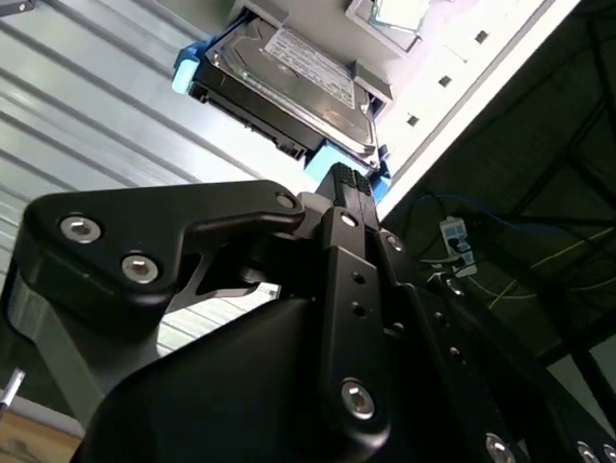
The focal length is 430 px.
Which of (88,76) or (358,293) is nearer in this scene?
(358,293)

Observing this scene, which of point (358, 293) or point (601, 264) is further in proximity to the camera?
point (601, 264)

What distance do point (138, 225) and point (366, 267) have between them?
0.051m

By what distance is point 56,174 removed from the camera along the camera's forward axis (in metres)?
0.410

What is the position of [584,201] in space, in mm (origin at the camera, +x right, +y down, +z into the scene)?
(827, -89, 1261)

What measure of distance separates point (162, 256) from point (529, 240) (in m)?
1.485

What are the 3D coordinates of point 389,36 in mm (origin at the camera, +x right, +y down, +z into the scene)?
(59, -142, 304)

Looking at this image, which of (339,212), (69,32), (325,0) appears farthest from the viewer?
(69,32)

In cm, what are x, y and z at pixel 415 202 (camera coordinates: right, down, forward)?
(33.6, -9.0, 133.1)

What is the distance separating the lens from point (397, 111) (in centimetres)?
35.3

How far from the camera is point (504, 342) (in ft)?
0.350

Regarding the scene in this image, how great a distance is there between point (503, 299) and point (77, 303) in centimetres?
162.3

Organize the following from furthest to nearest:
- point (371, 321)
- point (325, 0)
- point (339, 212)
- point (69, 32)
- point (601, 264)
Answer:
point (601, 264), point (69, 32), point (325, 0), point (339, 212), point (371, 321)

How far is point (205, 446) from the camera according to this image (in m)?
0.057

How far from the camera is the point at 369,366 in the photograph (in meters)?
0.073

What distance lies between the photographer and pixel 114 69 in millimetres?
349

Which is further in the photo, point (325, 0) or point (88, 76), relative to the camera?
point (88, 76)

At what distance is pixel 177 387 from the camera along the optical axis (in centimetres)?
6.2

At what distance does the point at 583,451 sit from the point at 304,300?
0.199 feet

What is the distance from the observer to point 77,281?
0.226ft

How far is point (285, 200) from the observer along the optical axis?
0.116 metres

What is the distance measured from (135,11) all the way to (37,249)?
1.046ft

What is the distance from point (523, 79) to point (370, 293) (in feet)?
4.011
